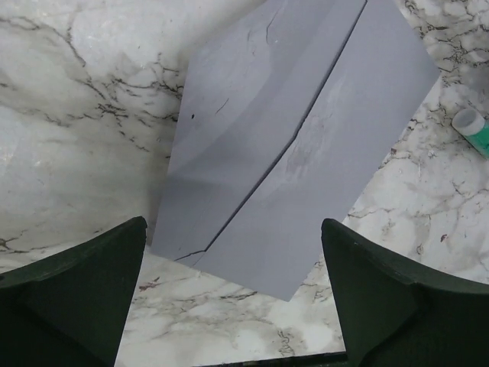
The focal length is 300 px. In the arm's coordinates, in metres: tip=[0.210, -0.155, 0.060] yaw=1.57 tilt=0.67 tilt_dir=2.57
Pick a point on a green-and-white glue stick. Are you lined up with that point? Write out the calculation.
Green-and-white glue stick: at (469, 122)
Going straight down, the gripper lands at: (206, 193)
Error right in the picture: about 0.220 m
Error up in the picture: about 0.039 m
Picture right, in the arm's axes = (cos(yaw), sin(yaw)) = (cos(1.57), sin(1.57)) = (0.001, 1.000)
Picture up, in the arm's axes = (-sin(yaw), cos(yaw)) = (-1.000, 0.001)
Move = error right * picture right + error up * picture up = 0.220 * (0.001, 1.000) + 0.039 * (-1.000, 0.001) = (-0.039, 0.220) m
New position = tip + move = (0.210, -0.155) + (-0.039, 0.220) = (0.171, 0.065) m
Distance to move = sqrt((-0.039)^2 + 0.220^2) = 0.223 m
Lined up (within 0.02 m)? 0.223 >= 0.02, so no
